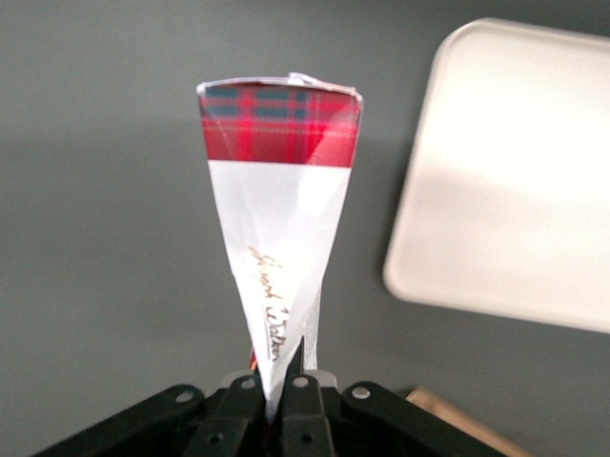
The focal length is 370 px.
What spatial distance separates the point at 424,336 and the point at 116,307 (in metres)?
0.35

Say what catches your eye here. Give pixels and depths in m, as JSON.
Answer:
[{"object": "red cookie box", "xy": [277, 228], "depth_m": 0.117}, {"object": "tray", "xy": [514, 171], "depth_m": 0.350}]

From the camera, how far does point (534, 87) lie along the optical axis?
0.33 m

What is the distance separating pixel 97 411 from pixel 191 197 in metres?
0.32

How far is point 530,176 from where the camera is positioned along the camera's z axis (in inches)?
13.81

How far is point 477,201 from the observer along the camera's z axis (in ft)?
1.18

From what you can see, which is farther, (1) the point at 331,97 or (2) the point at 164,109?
(2) the point at 164,109

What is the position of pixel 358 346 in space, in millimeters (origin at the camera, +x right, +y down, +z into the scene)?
(58, 129, 422)

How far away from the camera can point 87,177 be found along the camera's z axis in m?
0.37

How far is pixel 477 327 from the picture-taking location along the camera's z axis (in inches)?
16.07

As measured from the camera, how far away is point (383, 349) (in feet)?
1.39

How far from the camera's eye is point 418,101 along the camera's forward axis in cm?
33.6

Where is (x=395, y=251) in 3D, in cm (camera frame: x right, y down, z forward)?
(9.0, 1.9, 38.1)

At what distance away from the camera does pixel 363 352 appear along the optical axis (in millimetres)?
425

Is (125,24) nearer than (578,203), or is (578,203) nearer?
(125,24)

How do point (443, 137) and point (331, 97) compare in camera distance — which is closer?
point (331, 97)

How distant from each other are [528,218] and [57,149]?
0.47 meters

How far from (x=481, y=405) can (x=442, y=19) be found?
0.42m
